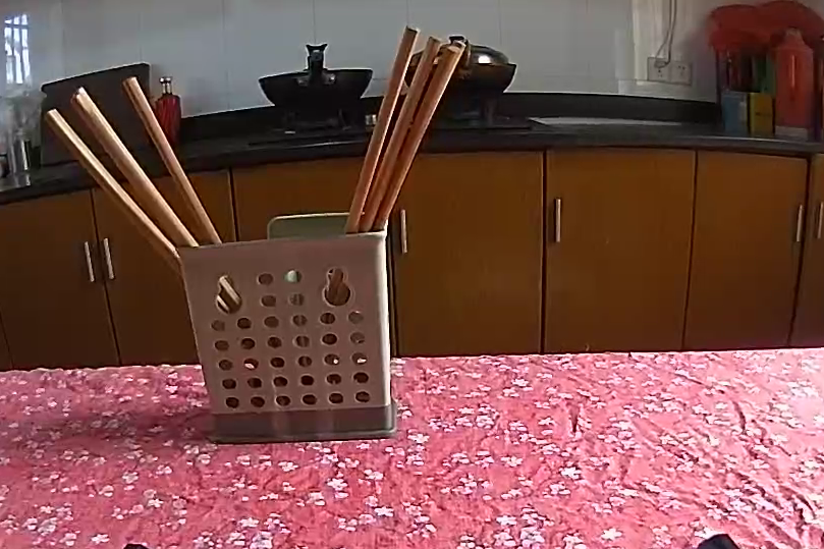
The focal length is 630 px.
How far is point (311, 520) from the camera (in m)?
0.345
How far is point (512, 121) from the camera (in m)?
1.694
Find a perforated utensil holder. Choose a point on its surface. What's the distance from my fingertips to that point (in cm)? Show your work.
Where the fingertips would meet: pixel (433, 538), depth ≈ 12.9 cm
Perforated utensil holder: pixel (290, 317), depth ≈ 38.9 cm
Forward = object depth − fingertip depth = 38.9 − 12.9 = 26.0 cm
Right of the fingertips ≈ -8.8 cm
Down from the fingertips ≈ -6.7 cm
Distance = √(forward² + right² + down²) = √(26.0² + (-8.8)² + (-6.7)²) = 28.3 cm
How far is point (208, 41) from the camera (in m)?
1.751
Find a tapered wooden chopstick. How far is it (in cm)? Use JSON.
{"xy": [409, 37], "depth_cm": 28.9}
